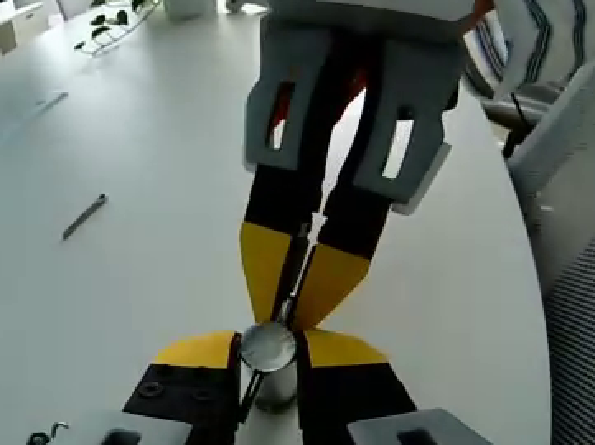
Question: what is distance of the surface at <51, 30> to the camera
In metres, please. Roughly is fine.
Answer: 0.81m

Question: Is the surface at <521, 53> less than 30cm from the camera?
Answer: yes

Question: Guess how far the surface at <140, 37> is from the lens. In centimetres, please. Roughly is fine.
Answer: 59cm

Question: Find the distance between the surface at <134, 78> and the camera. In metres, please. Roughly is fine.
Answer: 0.43m

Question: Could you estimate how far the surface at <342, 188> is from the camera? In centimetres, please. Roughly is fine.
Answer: 12cm

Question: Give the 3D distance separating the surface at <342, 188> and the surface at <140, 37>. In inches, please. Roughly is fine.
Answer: 27in

